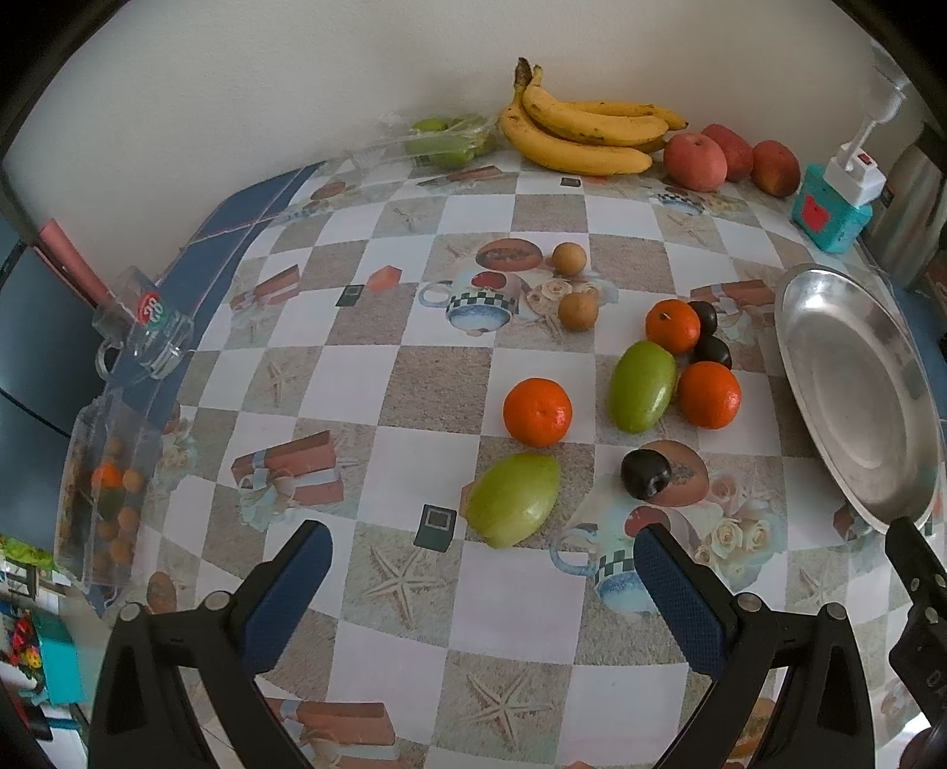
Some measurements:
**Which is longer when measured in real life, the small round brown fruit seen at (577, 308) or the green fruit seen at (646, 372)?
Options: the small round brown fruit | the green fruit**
the green fruit

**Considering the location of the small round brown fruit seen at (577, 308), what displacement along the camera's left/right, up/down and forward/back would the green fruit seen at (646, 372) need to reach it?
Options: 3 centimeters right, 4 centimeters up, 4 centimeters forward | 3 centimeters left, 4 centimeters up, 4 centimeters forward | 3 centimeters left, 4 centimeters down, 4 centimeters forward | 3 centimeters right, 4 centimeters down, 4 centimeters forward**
3 centimeters left, 4 centimeters up, 4 centimeters forward

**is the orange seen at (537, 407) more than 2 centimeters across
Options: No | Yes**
Yes

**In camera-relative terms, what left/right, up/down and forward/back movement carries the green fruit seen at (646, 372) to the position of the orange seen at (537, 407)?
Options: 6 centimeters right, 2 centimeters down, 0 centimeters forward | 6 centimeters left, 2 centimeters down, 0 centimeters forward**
6 centimeters left, 2 centimeters down, 0 centimeters forward

